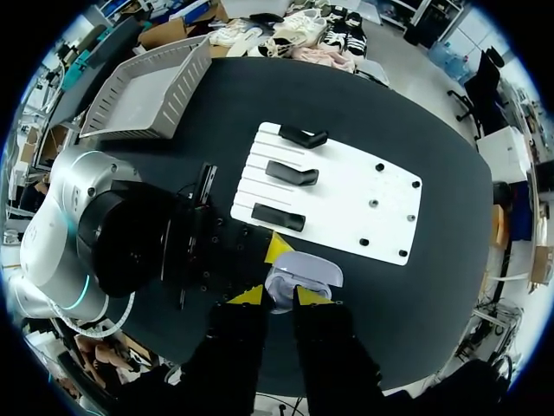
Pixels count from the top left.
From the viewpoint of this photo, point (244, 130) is eleven inches away.
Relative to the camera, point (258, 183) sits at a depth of ten inches.
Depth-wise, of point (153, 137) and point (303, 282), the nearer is point (303, 282).
